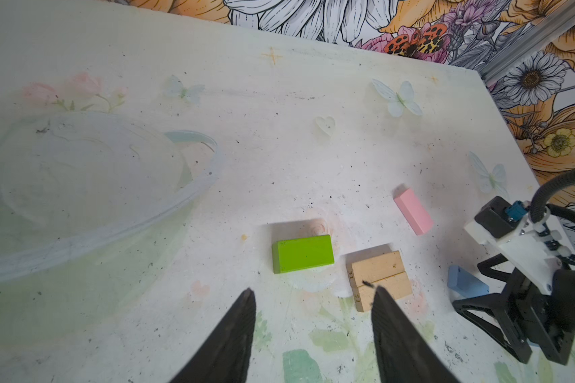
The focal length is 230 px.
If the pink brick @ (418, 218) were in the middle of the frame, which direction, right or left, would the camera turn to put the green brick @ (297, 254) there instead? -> Left
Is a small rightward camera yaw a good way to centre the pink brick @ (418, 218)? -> Yes
